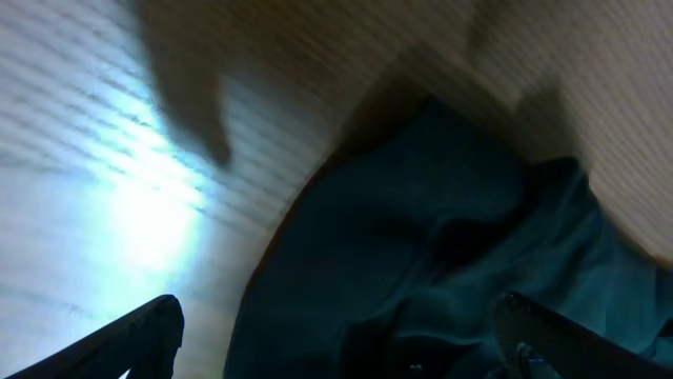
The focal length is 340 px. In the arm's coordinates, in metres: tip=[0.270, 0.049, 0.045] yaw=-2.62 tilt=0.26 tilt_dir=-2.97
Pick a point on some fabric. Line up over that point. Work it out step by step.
Fabric: pixel (437, 225)
Where the gripper would land: (308, 213)
Offset right in the picture ~ 0.059 m
Offset up in the picture ~ -0.017 m
Picture right, in the arm's axes = (cos(yaw), sin(yaw)) = (cos(-2.62), sin(-2.62)) = (-0.867, -0.498)
Picture up, in the arm's axes = (-sin(yaw), cos(yaw)) = (0.498, -0.867)
Move = offset right * picture right + offset up * picture up = 0.059 * (-0.867, -0.498) + (-0.017) * (0.498, -0.867) = (-0.060, -0.015) m
Goal = tip + move = (0.270, 0.049) + (-0.060, -0.015) = (0.210, 0.034) m
Distance to move = sqrt((-0.060)**2 + (-0.015)**2) = 0.062 m
Lined up before moving (within 0.02 m)? 0.062 >= 0.02, so no
